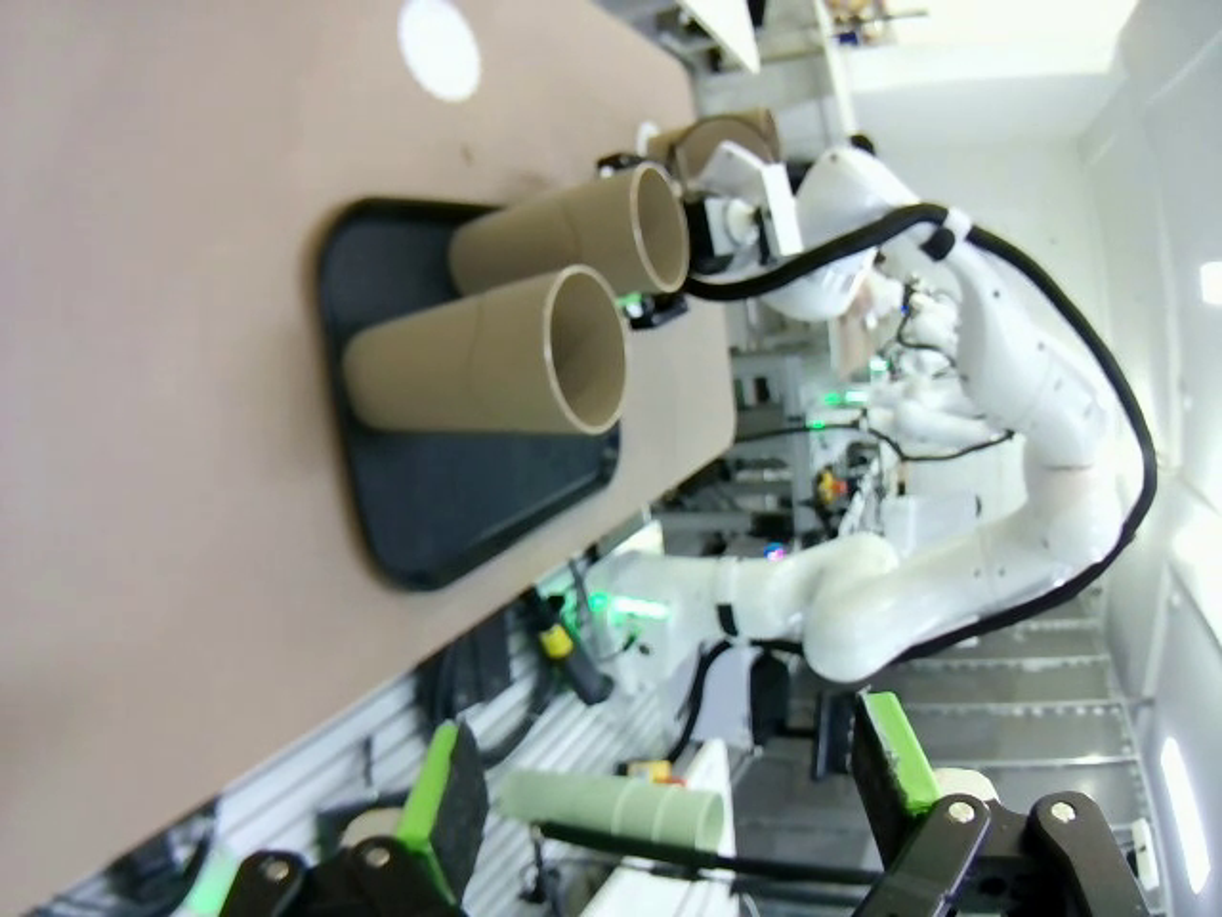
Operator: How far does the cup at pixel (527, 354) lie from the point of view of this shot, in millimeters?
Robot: ~320 mm
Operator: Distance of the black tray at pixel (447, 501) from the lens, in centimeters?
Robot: ~48.6 cm
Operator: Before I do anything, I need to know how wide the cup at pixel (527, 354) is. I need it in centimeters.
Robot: ~7.2 cm
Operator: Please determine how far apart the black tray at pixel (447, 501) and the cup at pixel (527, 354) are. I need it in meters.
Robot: ~0.199 m
